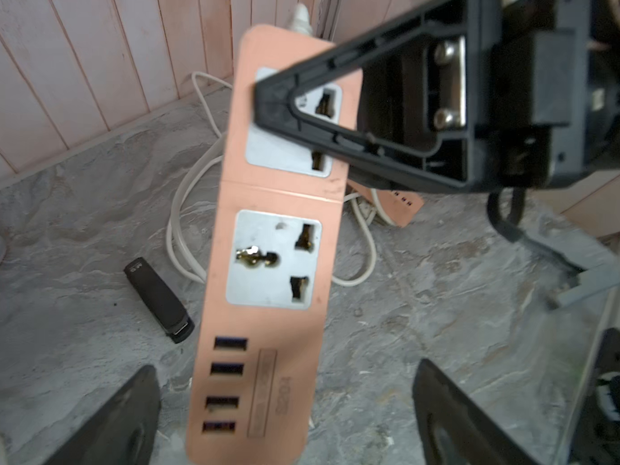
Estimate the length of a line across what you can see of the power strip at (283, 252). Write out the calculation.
Physical size ≈ 4.6 cm
Opposite edges: (211, 242), (334, 259)
Size in pixels = √((334 − 211)² + (259 − 242)²) = 124 px
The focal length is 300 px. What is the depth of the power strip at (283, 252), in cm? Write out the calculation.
Depth = focal length × physical size / size in pixels = 300 × 4.6 / 124 = 11.1 cm
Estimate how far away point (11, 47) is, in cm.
36.1
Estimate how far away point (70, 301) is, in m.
0.357
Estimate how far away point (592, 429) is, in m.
0.362
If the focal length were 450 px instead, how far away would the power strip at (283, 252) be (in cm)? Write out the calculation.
Depth = focal length × physical size / size in pixels = 450 × 4.6 / 124 = 16.7 cm
